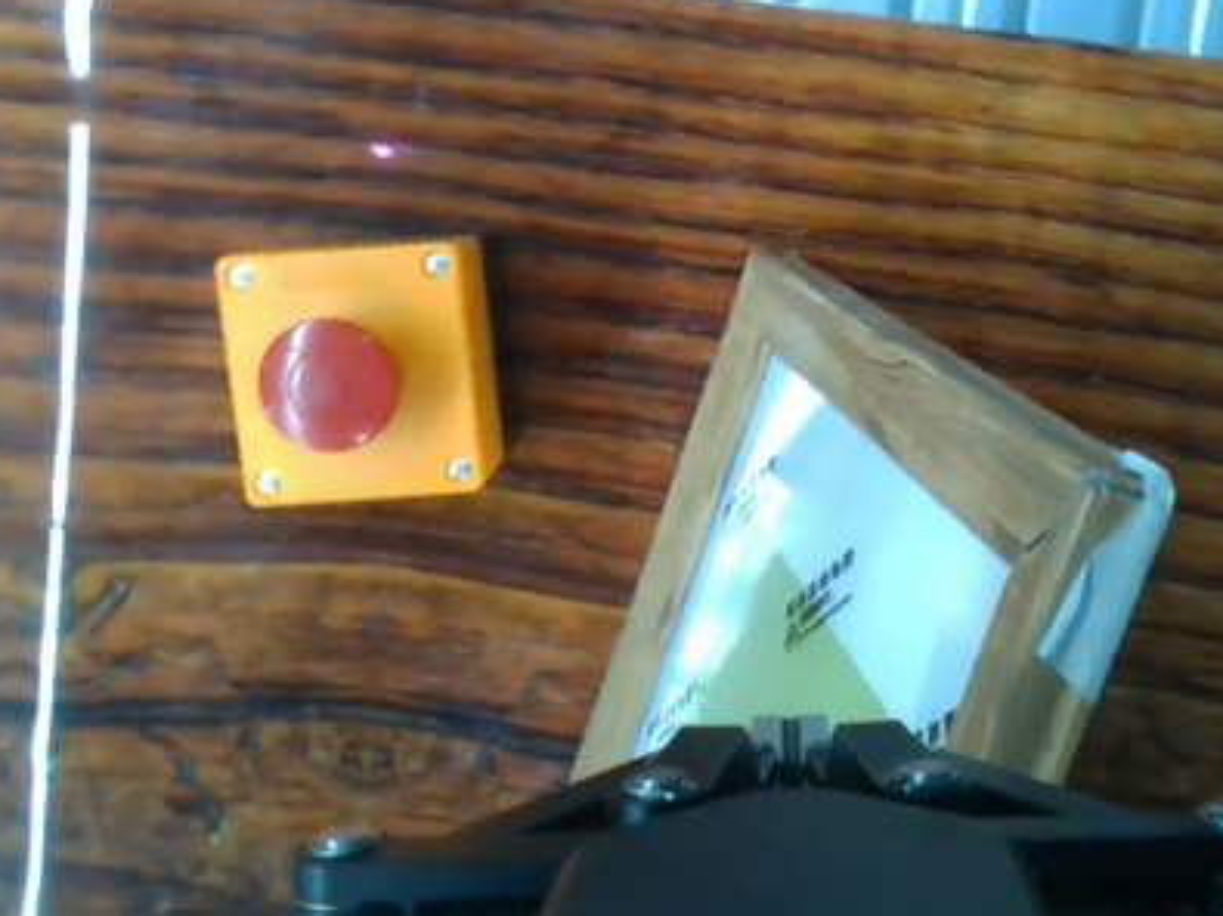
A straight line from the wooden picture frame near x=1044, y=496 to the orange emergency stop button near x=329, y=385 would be 22.9 centimetres long.
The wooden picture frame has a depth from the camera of 25.0 centimetres.
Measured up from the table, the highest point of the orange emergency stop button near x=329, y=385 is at 8.9 centimetres.
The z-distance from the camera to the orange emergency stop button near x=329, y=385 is 39.4 centimetres.
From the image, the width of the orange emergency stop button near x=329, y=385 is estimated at 3.7 centimetres.
